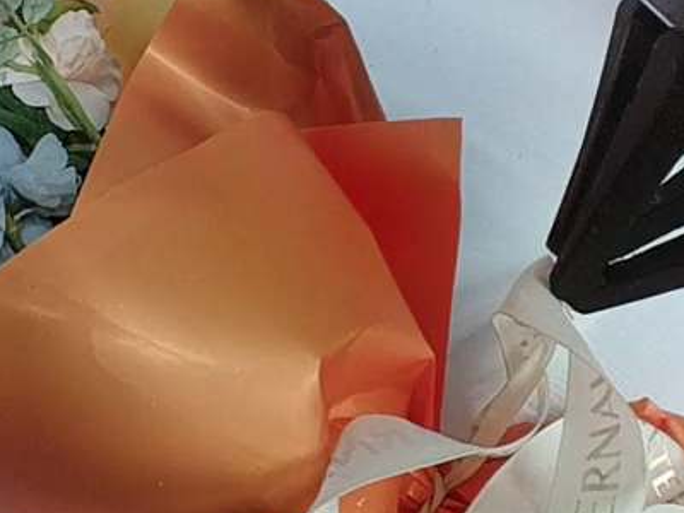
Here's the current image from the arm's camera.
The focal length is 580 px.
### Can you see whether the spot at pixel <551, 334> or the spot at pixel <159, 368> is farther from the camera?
spot at pixel <551, 334>

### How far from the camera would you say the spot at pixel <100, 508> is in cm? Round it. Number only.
10

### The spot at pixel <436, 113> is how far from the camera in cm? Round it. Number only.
28

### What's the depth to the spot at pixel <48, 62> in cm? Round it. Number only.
19

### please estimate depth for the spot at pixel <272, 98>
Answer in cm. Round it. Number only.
18

